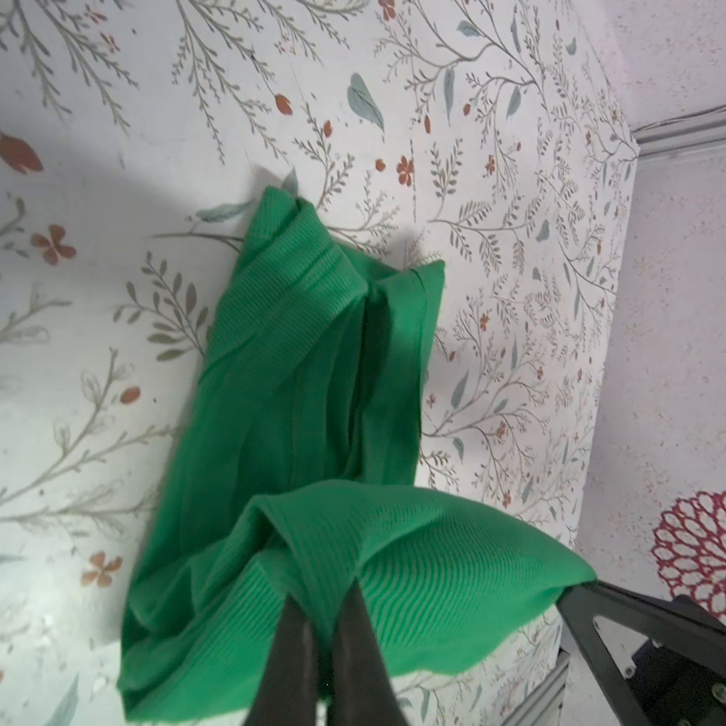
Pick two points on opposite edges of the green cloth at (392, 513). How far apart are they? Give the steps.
Actual span ≈ 19.1 cm
Edges: (178, 446), (593, 576)
Span in pixels = √((593 − 178)² + (576 − 446)²) = 435 px
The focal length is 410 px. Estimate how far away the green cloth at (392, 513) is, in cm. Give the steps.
Depth = focal length × actual span / span in pixels = 410 × 19.1 / 435 = 18.0 cm
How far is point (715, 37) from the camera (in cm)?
44.3
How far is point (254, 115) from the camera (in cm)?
17.8
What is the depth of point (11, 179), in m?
0.127
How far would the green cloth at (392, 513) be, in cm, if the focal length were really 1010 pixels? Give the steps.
Depth = focal length × actual span / span in pixels = 1010 × 19.1 / 435 = 44.3 cm
